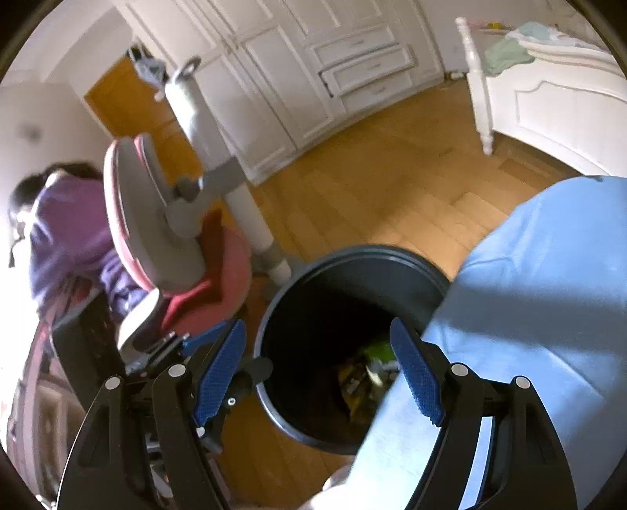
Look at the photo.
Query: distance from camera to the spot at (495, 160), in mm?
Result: The spot at (495, 160) sits about 883 millimeters away.
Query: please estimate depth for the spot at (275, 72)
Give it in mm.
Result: Roughly 1305 millimeters.
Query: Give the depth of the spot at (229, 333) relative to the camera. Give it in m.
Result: I'd estimate 0.095 meters.
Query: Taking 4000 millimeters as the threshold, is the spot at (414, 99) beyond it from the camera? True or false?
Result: False
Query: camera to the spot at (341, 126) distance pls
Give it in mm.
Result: 1737 millimeters from the camera.
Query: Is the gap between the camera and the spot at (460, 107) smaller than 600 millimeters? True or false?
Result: False
